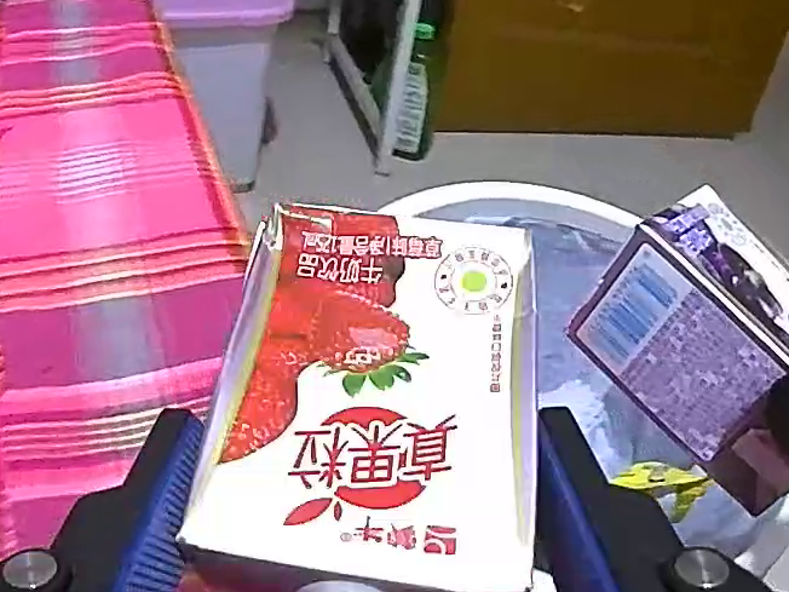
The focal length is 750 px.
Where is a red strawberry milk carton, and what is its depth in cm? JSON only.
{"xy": [361, 494], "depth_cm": 10.0}
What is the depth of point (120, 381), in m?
0.233
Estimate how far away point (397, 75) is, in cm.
114.2
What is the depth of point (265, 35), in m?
0.972
